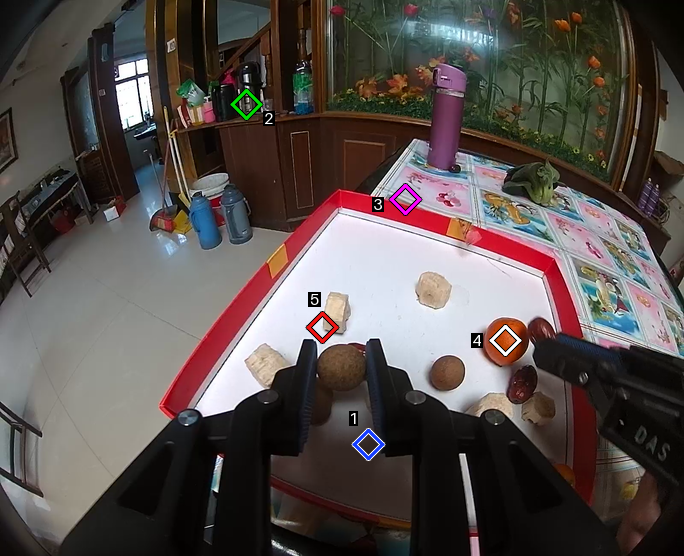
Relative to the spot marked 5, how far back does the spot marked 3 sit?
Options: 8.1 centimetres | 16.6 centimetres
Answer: 16.6 centimetres
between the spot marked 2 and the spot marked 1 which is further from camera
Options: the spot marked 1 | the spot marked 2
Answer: the spot marked 2
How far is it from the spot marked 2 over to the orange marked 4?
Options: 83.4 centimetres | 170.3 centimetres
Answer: 170.3 centimetres
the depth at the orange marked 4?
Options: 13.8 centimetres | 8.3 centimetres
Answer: 13.8 centimetres
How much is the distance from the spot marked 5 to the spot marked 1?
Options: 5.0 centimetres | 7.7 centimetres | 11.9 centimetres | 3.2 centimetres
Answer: 7.7 centimetres
